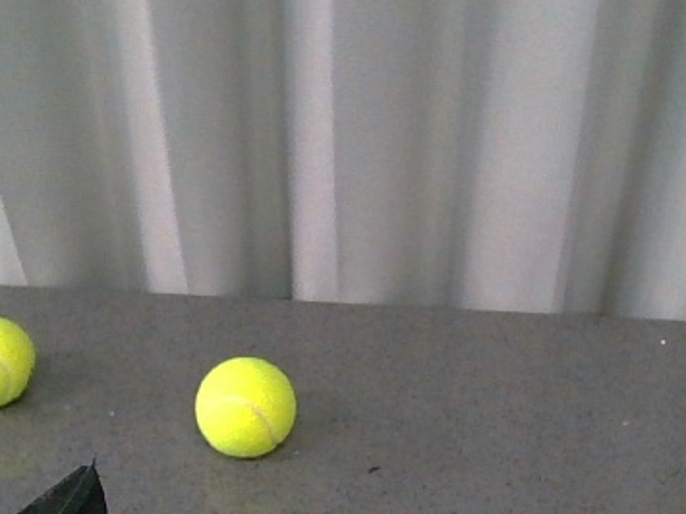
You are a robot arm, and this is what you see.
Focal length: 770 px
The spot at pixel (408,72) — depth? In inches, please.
I'd say 25.4 inches.
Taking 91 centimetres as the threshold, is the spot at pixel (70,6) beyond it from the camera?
no
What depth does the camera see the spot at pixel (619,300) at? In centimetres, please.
It's 74.9 centimetres away.
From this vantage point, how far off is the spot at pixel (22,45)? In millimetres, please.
It's 660 millimetres away.
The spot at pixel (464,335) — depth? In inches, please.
Roughly 26.8 inches from the viewpoint.
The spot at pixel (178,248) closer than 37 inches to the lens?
yes
